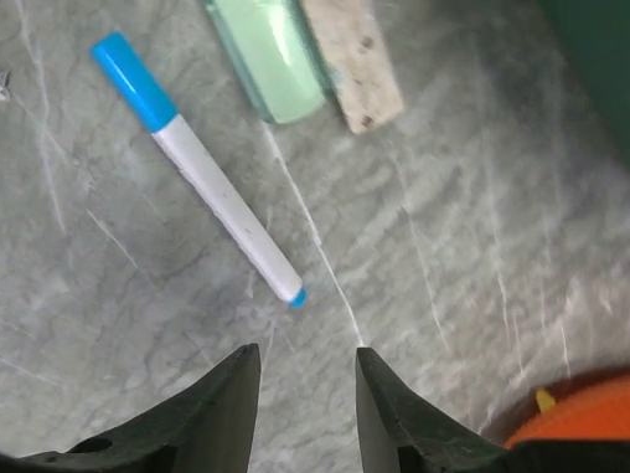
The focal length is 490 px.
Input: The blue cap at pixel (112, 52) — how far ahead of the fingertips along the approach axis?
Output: 7.2 cm ahead.
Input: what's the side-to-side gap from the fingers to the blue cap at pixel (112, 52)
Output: My estimate is 6.1 cm to the left.
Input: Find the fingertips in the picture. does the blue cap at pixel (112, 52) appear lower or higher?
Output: In the picture, the blue cap at pixel (112, 52) appears higher than the fingertips.
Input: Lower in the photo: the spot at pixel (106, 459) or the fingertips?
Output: The spot at pixel (106, 459) is lower in the photo.
